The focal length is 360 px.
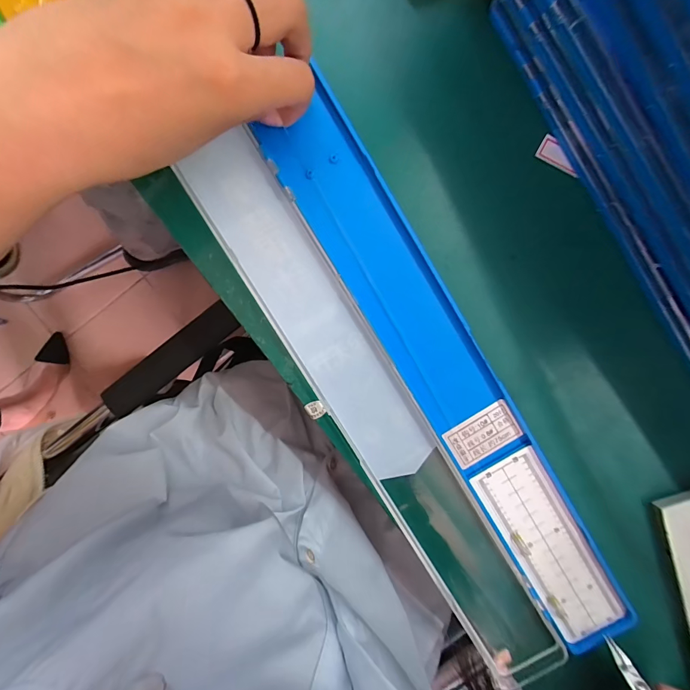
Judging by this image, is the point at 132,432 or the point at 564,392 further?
the point at 132,432

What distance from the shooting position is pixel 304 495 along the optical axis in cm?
32.8

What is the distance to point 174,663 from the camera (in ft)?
0.497

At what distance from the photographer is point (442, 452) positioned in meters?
0.248

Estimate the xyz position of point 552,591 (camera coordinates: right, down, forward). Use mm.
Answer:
(148, 176, 255)

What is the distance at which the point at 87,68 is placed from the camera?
0.140 m

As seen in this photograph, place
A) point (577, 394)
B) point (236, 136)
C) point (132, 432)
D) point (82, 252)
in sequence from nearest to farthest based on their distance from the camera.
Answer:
point (236, 136), point (577, 394), point (132, 432), point (82, 252)

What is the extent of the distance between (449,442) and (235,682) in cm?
17.3

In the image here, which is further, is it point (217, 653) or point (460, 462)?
point (460, 462)

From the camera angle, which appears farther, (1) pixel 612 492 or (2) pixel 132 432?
(2) pixel 132 432

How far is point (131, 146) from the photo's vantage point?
6.31 inches

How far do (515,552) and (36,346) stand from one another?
1194 millimetres

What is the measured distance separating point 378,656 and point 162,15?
35.9cm

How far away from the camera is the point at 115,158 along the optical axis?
0.524 feet

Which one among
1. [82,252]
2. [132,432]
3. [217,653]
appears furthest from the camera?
[82,252]

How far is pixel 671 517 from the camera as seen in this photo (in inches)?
9.34

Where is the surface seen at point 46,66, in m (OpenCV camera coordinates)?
(-0.113, -0.106, 0.136)

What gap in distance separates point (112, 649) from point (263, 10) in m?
0.273

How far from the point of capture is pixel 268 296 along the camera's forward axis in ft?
0.785

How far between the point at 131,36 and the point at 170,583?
0.239m

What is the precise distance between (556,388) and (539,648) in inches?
7.58

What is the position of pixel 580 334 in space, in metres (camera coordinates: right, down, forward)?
(0.165, -0.007, 0.250)

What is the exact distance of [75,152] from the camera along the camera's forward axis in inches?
5.81
